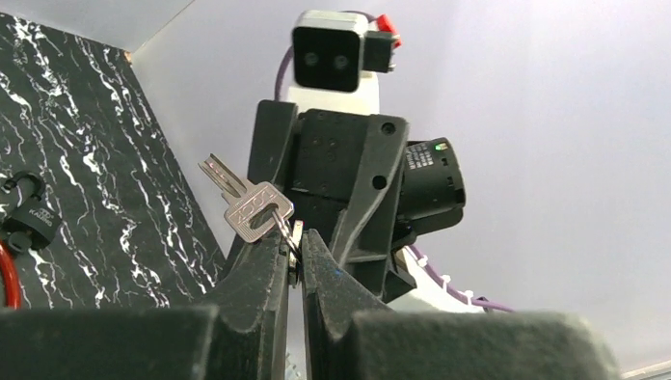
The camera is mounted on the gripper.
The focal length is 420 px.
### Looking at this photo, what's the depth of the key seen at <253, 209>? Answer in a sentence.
I'd say 126 millimetres.

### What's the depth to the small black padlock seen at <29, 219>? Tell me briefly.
Roughly 495 millimetres.

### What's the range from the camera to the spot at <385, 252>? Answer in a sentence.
The spot at <385, 252> sits about 228 millimetres away.

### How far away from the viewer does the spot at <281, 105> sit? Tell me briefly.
234 millimetres from the camera.

